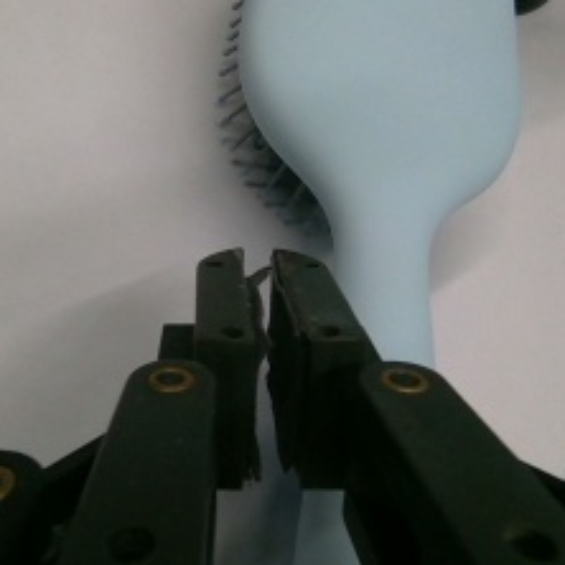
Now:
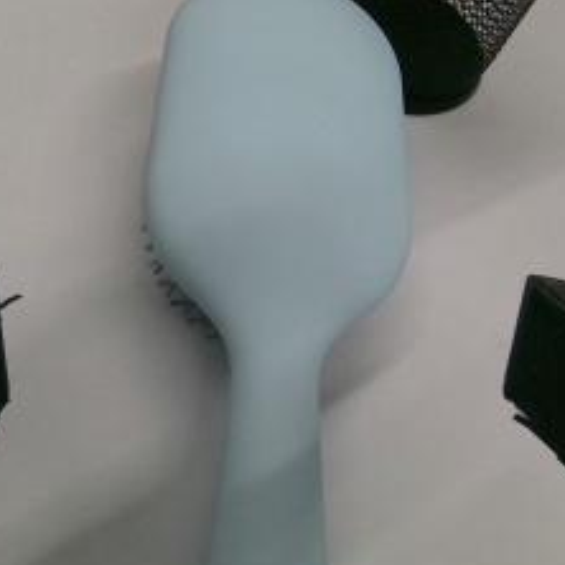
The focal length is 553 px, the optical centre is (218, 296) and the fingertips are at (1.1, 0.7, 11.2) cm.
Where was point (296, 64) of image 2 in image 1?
out of view
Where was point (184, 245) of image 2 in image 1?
[288, 110]
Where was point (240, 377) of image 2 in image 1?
[349, 251]
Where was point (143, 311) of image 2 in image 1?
[219, 192]
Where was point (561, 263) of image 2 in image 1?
out of view
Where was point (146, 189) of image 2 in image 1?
[243, 59]
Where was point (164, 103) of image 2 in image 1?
out of view
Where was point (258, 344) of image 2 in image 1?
[369, 217]
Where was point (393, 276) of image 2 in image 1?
[502, 160]
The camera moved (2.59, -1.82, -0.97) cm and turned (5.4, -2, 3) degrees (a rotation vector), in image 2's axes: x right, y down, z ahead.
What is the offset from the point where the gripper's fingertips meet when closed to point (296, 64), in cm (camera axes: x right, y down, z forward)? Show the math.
In image 1: out of view, so can't triangulate
Depth by eye ≈ 14.9 cm
Right of the camera = (x - centre x) * depth / focal length = (296 - 218) * 14.9 / 553 = 2.1 cm
Down from the camera = (y - centre y) * depth / focal length = (64 - 296) * 14.9 / 553 = -6.3 cm
From the fingertips = (right, down, depth) - fingertips = (2.1, -6.3, 14.9) - (1.1, 0.7, 11.2) = (1.0, -7.0, 3.7) cm
Would closing now pinch that exact spot? no
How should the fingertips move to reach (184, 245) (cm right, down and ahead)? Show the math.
In image 1: (288, 110)
Lens distortion: small
Corrected for the turn = (288, 110) rotated by (-5.4, 2, -3) degrees = (297, 162)
Disparity in x = 297 - 184 = 113 px
Pixels from centre = 297 - 218 = 79 px
Depth = (focal length * move right - pixels from centre * move ahead) / disparity = (553 * 2.59 - 79 * (-0.97)) / 113 = (1432.27 - (-76.63)) / 113 = 1508.9 / 113 = 13.4 cm
Right of the camera = (x - centre x) * depth / focal length = (184 - 218) * 13.4 / 553 = -0.8 cm
Down from the camera = (y - centre y) * depth / focal length = (245 - 296) * 13.4 / 553 = -1.2 cm
From the fingertips = (right, down, depth) - fingertips = (-0.8, -1.2, 13.4) - (1.1, 0.7, 11.2) = (-1.9, -1.9, 2.2) cm
Would closing now pinch that exact spot? no
